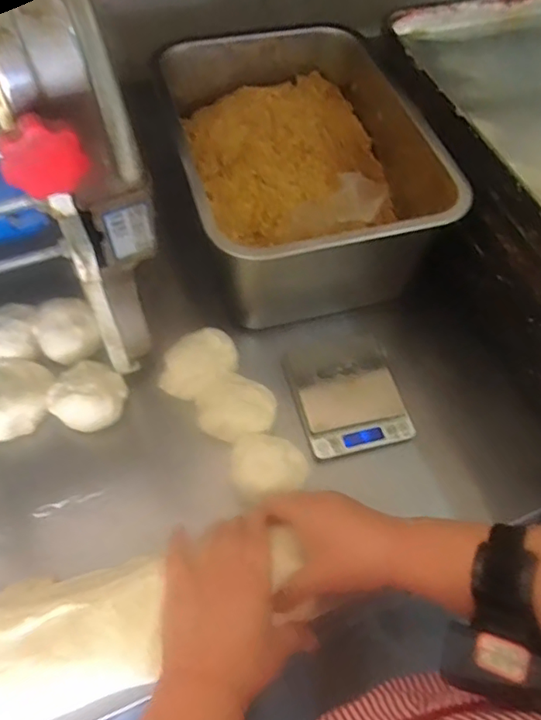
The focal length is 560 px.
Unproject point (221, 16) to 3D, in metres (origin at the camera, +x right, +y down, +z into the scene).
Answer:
(-0.074, -0.519, 0.840)

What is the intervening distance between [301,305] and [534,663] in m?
0.394

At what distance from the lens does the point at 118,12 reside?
0.842 metres

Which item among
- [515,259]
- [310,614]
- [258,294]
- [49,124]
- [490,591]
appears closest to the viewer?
[49,124]

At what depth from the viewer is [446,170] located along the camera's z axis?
21.86 inches

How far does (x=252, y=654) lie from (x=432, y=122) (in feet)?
1.724

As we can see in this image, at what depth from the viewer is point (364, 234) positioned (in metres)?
0.502

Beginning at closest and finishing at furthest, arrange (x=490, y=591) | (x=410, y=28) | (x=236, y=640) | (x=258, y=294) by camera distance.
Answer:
(x=490, y=591), (x=236, y=640), (x=258, y=294), (x=410, y=28)

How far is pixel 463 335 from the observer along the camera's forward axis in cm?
64.4

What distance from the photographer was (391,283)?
0.628 metres

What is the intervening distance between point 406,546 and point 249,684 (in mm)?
140

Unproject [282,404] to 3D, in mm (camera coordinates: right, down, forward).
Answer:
(13, 48, 590)

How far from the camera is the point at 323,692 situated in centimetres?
117.0

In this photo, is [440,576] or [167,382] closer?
[440,576]

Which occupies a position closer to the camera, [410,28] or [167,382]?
[167,382]

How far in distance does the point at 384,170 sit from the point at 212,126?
21.3cm

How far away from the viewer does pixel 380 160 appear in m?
0.668

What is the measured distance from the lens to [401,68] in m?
0.617

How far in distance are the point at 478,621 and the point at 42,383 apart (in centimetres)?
43.6

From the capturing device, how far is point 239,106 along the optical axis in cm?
68.1

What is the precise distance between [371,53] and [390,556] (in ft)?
1.834

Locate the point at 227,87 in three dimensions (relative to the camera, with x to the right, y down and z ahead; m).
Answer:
(-0.053, -0.338, 0.691)

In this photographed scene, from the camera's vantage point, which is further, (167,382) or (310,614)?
(167,382)
